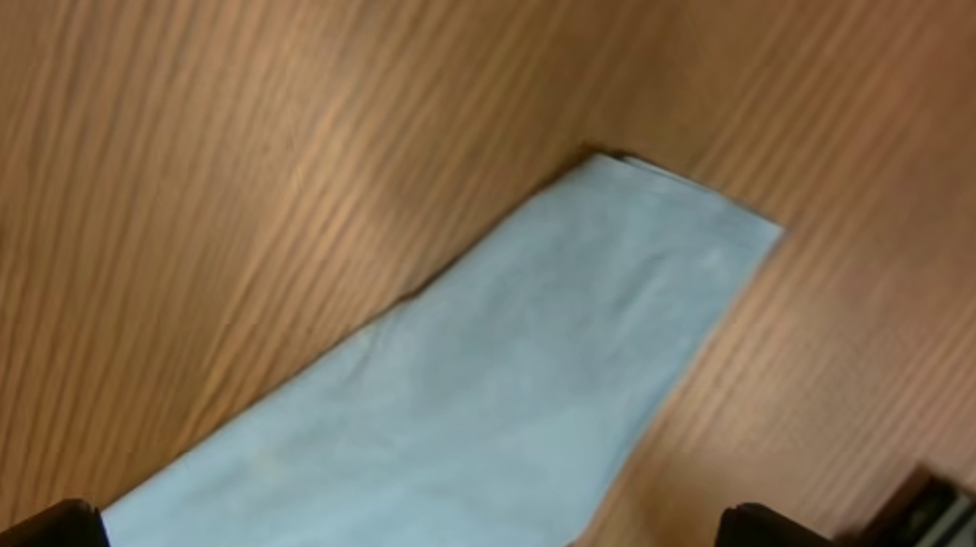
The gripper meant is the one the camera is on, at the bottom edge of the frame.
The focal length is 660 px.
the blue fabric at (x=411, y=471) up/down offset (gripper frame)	160 millimeters down.
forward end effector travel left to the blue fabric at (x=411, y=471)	208 millimeters.
